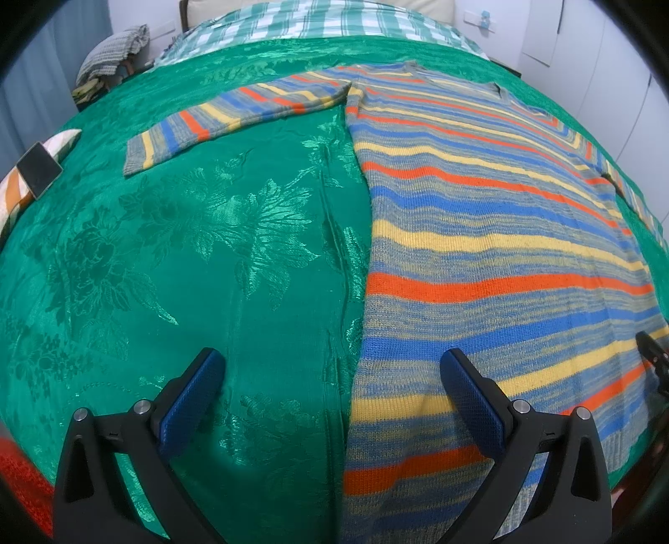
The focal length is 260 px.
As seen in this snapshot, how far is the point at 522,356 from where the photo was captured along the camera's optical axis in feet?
0.306

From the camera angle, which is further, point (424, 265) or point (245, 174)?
point (245, 174)

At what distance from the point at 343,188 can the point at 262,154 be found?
72mm

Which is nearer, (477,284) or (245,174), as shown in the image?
(477,284)

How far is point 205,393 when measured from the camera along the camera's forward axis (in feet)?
0.268

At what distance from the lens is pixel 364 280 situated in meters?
0.118

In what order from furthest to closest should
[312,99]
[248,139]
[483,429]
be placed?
[312,99], [248,139], [483,429]

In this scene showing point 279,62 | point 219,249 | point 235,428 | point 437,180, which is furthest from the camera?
point 279,62

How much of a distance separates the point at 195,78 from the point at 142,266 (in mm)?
434

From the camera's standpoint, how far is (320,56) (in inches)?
13.06

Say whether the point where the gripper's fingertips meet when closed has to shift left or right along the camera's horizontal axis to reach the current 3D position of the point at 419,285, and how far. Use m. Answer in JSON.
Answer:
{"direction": "right", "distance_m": 0.040}

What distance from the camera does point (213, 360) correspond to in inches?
3.60

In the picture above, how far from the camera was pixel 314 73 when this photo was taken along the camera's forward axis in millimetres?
283

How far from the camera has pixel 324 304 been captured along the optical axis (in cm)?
11.2

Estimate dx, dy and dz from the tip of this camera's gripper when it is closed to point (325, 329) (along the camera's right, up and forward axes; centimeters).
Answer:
(-0.2, 1.3, -2.5)

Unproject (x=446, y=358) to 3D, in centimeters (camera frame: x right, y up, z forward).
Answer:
(4.6, -3.3, 9.3)

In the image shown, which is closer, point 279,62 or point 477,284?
point 477,284

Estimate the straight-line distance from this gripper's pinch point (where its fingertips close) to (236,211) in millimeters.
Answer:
92

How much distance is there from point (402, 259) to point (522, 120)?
1.134 feet

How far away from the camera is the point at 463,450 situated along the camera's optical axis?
0.077 metres

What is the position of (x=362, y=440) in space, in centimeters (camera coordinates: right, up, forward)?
(1.1, -6.0, 8.0)

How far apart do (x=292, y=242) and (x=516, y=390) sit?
0.131 meters

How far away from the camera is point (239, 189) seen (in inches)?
5.90

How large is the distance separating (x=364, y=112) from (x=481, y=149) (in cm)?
11.0

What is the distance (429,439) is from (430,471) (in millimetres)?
15

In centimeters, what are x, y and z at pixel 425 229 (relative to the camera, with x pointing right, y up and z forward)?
(5.0, 2.5, 12.8)

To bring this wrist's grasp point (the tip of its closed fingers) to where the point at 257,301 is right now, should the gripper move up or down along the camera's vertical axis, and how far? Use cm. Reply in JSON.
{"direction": "up", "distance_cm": 2.4}
